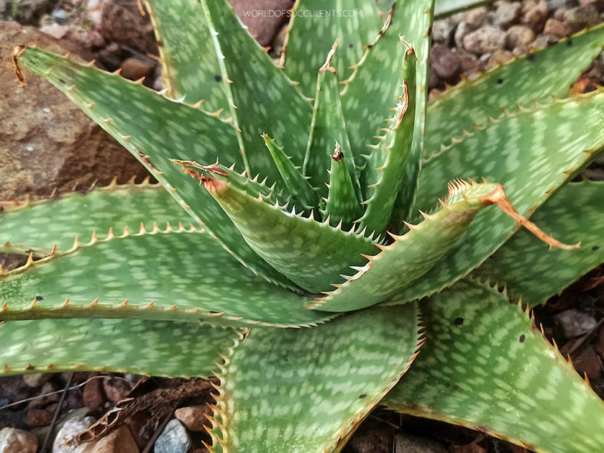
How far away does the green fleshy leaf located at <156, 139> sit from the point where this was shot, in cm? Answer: Approx. 43.1 cm.
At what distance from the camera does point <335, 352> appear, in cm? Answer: Approx. 41.4 cm.
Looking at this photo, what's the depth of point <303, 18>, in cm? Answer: Approx. 49.1 cm.
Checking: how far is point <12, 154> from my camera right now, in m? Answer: Approx. 0.589 m.
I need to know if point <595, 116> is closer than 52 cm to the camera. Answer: Yes.
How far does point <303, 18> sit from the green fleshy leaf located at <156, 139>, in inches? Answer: Approx. 5.4 in.
